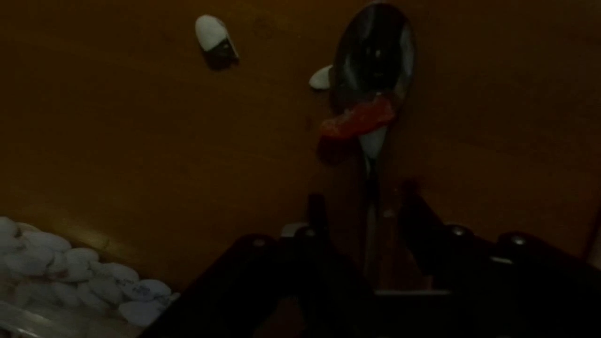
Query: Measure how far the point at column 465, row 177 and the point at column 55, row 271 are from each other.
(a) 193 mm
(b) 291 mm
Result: (a)
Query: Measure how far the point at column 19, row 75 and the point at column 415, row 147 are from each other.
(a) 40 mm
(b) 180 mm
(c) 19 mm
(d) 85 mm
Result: (b)
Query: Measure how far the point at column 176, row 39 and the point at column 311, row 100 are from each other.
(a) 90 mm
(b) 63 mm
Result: (b)
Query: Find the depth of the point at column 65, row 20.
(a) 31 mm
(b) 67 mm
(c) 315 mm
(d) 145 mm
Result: (d)
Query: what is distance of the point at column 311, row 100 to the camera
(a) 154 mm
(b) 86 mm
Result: (a)
